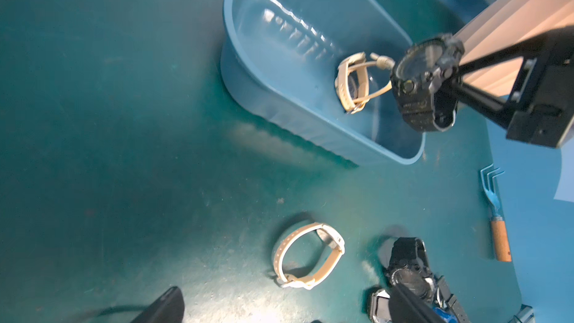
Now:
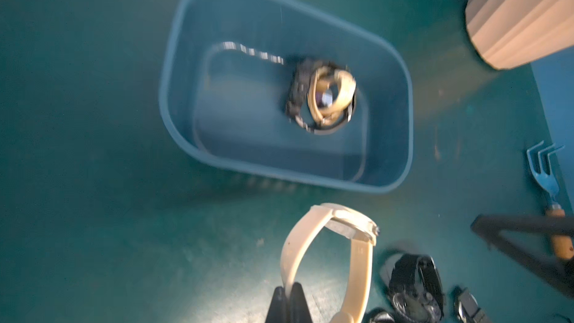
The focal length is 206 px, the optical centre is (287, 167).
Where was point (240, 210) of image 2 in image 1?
[264, 164]
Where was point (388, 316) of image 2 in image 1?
[385, 292]
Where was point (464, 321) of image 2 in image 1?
[441, 305]
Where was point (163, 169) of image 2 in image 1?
[190, 101]
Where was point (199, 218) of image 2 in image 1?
[222, 162]
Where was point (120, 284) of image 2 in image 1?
[123, 219]
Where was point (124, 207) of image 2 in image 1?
[140, 130]
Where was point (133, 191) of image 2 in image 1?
[153, 115]
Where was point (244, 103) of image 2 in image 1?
[277, 60]
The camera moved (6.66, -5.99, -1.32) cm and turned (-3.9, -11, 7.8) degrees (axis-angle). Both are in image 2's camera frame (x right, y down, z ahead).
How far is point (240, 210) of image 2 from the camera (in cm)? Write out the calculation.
Same point in image 1: (264, 164)
Lens distortion: small
Corrected for the turn = (264, 164) rotated by (3.9, 11, -7.8) degrees = (302, 150)
Parallax in x = 302 - 240 = 62 px
Pixels from centre = 302 - 287 = 15 px
Depth = (focal length * move right - pixels from centre * move ahead) / parallax = (206 * 6.66 - 15 * (-1.32)) / 62 = (1371.96 - (-19.8)) / 62 = 1391.76 / 62 = 22.4 cm
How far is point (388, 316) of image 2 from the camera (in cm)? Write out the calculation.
Same point in image 1: (385, 292)
Lens distortion: small, but non-square pixels can throw off triangulation
Depth by eye: about 25.5 cm
